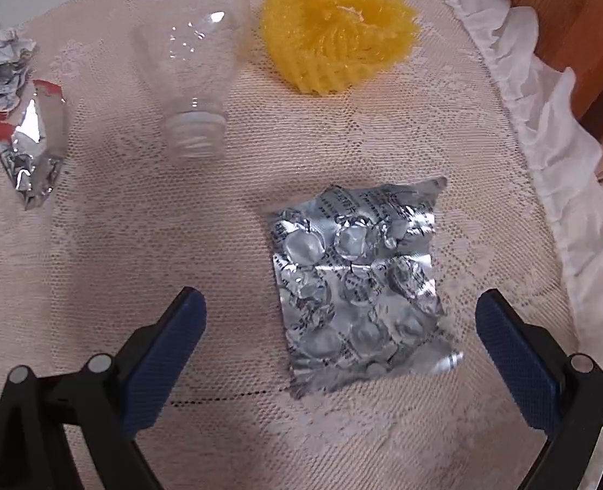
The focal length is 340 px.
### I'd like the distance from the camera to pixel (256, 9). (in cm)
About 17.6 centimetres.

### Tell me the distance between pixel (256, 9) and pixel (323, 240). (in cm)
approx 15.8 centimetres

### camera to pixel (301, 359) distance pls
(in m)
Its depth is about 0.136 metres.

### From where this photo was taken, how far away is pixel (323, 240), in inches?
It's 5.4 inches away.

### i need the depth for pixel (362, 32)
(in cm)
The depth is 13.4 centimetres.

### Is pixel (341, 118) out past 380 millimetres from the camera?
no

